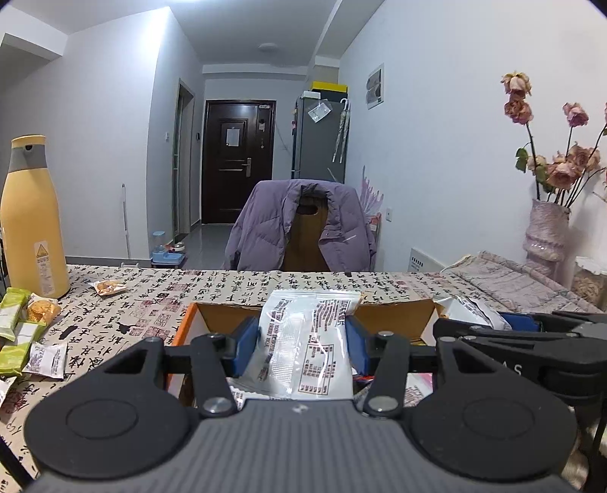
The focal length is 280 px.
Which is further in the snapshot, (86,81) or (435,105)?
(86,81)

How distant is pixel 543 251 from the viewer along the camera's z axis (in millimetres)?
533

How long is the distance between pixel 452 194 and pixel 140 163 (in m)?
2.51

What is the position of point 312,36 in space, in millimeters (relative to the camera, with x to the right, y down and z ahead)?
(133, -2661, 2753)

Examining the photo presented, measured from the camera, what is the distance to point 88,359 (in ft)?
0.88

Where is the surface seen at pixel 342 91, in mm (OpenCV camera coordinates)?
(467, -1833, 2832)

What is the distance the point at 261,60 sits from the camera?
3.56 metres

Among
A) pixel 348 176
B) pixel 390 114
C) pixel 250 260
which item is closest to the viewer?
pixel 250 260

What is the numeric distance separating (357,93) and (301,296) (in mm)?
2893

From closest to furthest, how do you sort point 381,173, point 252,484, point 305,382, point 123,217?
point 252,484, point 305,382, point 381,173, point 123,217

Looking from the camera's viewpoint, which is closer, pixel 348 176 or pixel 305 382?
pixel 305 382

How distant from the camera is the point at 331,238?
1164 mm

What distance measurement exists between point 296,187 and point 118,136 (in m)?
2.14

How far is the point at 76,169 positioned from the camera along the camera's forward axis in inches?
82.71

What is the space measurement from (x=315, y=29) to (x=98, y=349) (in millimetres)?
3575

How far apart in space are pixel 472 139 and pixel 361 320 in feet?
3.56

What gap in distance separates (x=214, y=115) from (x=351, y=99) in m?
2.56

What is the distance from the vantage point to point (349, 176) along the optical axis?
2.84m

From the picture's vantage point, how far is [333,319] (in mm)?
148

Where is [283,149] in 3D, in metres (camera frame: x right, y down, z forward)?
(-0.301, -1.731, 4.521)

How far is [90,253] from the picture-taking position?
2.36 m

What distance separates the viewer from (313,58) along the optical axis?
3214 mm
